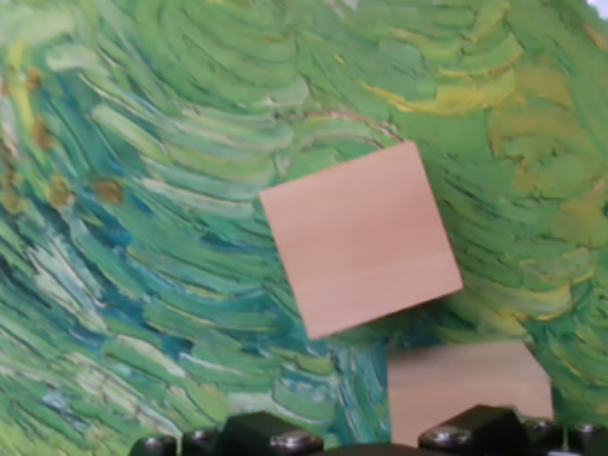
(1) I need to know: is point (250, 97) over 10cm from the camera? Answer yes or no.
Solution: yes
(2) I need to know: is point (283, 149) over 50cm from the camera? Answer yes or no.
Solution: no
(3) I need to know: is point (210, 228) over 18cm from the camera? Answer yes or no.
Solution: yes
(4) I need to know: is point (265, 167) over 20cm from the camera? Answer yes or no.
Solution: yes
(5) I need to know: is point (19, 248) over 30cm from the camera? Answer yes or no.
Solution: yes
